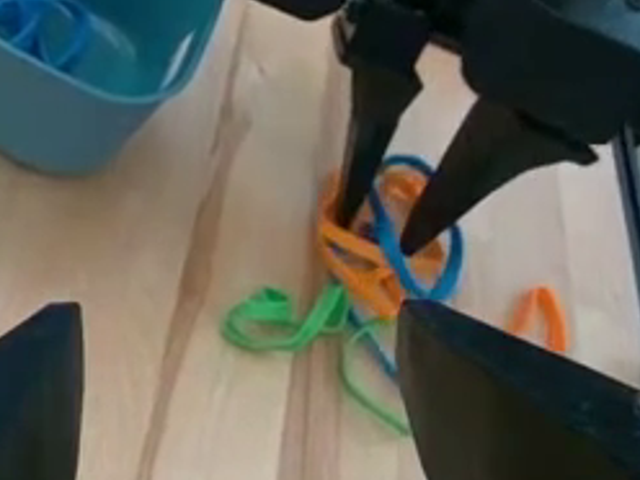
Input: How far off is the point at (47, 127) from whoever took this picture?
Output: 254mm.
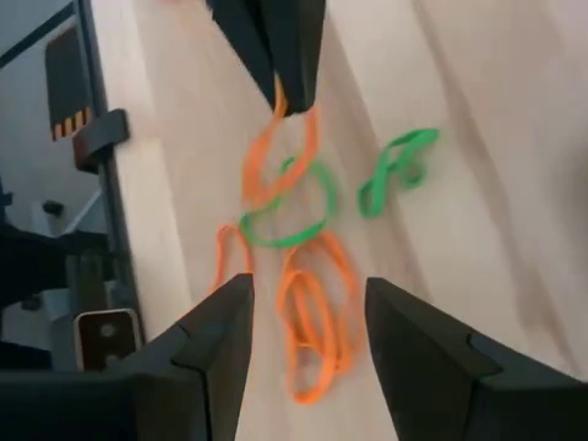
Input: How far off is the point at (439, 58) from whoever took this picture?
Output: 211mm.
